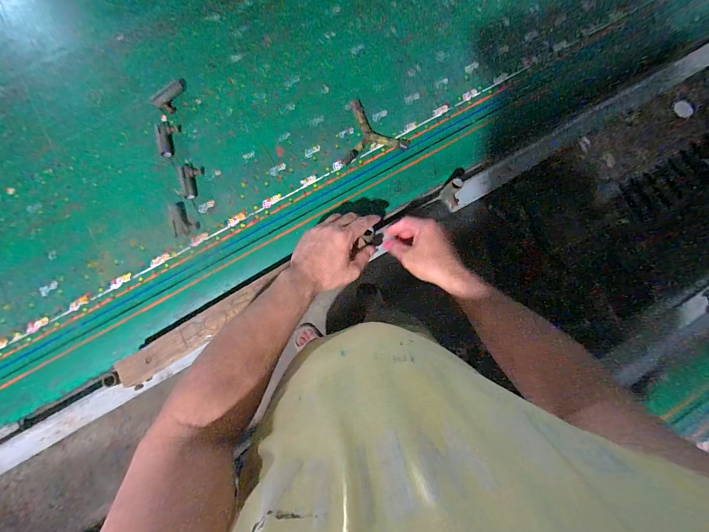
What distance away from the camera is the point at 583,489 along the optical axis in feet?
0.613

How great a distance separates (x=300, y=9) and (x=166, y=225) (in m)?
0.507

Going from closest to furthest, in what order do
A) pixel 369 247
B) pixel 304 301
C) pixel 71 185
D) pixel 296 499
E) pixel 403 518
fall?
pixel 403 518 < pixel 296 499 < pixel 304 301 < pixel 369 247 < pixel 71 185

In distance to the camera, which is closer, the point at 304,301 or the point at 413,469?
the point at 413,469

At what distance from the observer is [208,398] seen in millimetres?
307

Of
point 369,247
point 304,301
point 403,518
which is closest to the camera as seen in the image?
point 403,518

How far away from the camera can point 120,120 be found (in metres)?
0.589

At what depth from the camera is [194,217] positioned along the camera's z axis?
0.559 metres

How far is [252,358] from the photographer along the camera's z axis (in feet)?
1.132

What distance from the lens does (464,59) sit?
2.061ft

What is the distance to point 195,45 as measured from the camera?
61.1 centimetres

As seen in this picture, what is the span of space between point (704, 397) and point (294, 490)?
0.677 metres

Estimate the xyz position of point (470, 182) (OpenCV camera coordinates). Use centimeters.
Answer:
(22.5, -16.1, 58.6)

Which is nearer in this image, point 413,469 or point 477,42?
point 413,469

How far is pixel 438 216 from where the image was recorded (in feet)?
1.898

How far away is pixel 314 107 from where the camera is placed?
0.600 metres

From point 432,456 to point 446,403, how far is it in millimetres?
53

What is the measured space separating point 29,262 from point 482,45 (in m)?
0.961

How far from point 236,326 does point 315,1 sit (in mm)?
667

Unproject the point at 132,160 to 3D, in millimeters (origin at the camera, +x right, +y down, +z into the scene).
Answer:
(-419, -198, 571)

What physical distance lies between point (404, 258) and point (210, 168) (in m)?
0.409

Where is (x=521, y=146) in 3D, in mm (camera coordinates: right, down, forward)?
(314, -224, 566)
